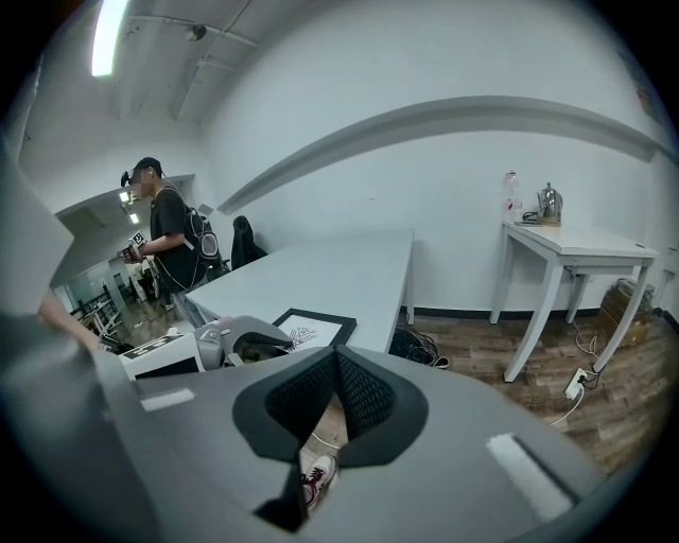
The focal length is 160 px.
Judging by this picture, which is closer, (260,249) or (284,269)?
(284,269)

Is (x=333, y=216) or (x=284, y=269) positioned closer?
(x=284, y=269)

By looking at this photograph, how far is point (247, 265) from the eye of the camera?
93.3cm

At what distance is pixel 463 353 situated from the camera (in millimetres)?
815

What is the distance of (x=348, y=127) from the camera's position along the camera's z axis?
81.0cm

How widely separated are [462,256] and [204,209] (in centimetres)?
317.1

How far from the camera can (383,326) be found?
257mm

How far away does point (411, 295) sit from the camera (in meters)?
1.188

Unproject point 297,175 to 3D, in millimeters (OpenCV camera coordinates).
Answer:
(-380, -826, 1266)

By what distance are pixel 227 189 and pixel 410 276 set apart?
2234mm

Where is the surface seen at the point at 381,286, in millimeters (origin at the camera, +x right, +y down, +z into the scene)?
(99, 43, 381)

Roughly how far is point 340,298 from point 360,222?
93.2cm

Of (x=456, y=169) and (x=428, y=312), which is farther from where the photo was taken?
(x=428, y=312)

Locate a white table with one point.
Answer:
[573,250]

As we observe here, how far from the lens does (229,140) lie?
129.0cm

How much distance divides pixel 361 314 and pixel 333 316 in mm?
53

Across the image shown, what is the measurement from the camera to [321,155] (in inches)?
43.05

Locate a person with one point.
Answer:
(171,243)

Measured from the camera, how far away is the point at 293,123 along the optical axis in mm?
929
